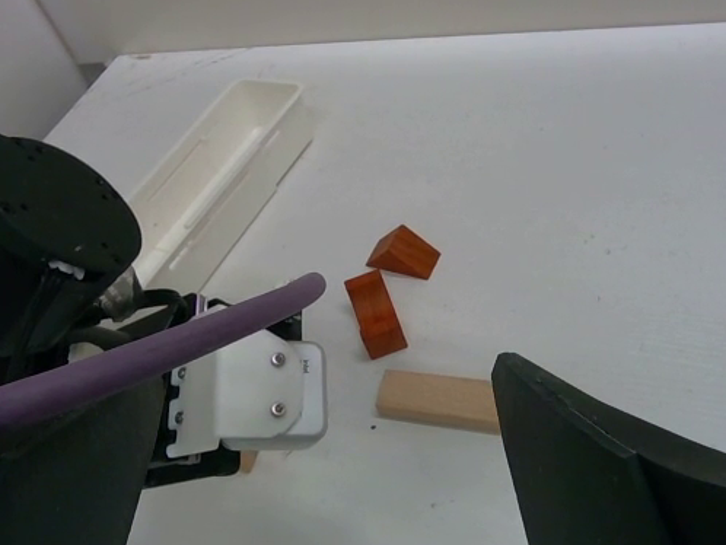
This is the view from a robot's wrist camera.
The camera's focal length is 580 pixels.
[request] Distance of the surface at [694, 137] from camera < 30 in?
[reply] Yes
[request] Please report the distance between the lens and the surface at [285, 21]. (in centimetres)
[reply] 73.3 cm
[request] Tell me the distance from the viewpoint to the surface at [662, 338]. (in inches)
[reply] 15.2 in
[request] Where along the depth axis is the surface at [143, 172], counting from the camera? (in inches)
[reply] 26.2 in
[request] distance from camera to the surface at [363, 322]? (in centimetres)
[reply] 44.3 cm
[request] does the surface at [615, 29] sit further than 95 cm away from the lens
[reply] No
